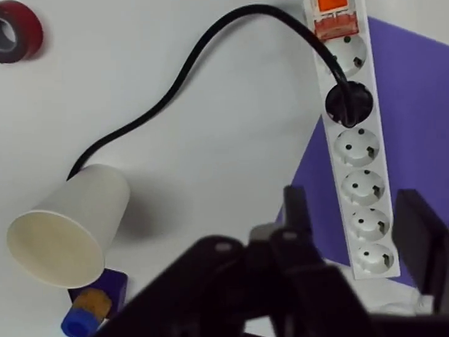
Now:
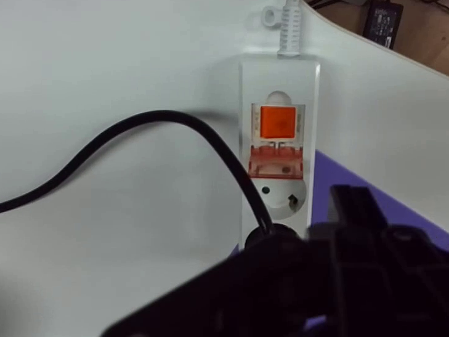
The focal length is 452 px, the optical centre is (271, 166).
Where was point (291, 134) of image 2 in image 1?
[344, 3]
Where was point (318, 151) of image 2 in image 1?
[370, 16]
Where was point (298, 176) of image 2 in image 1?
[356, 34]
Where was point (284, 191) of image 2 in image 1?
[349, 55]
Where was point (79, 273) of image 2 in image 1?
[205, 164]
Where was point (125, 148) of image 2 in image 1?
[218, 53]
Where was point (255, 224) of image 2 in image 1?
[332, 83]
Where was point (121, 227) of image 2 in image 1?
[228, 119]
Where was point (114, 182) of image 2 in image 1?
[215, 83]
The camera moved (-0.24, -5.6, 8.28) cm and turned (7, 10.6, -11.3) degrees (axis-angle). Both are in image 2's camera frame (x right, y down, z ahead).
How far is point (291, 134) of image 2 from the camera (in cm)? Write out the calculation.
Match in image 1: (344, 3)
Lens distortion: small
Without the rotation = (344, 3) rotated by (-7, -10.6, 11.3) degrees = (283, 73)
Disparity in y = 73 - 134 = -61 px
Pixels from centre = 73 - 166 = -93 px
Depth = (focal length × move down - pixels from centre × move ahead) / disparity = (452 × (-5.6) - (-93) × 8.28) / (-61) = (-2531.2 - (-770.04)) / (-61) = -1761.16 / (-61) = 28.9 cm
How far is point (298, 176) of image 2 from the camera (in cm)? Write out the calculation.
Match in image 1: (356, 34)
Lens distortion: small
Without the rotation = (356, 34) rotated by (-7, -10.6, 11.3) degrees = (288, 104)
Disparity in y = 104 - 176 = -72 px
Pixels from centre = 104 - 166 = -62 px
Depth = (focal length × move down - pixels from centre × move ahead) / disparity = (452 × (-5.6) - (-62) × 8.28) / (-72) = (-2531.2 - (-513.36)) / (-72) = -2017.84 / (-72) = 28.0 cm
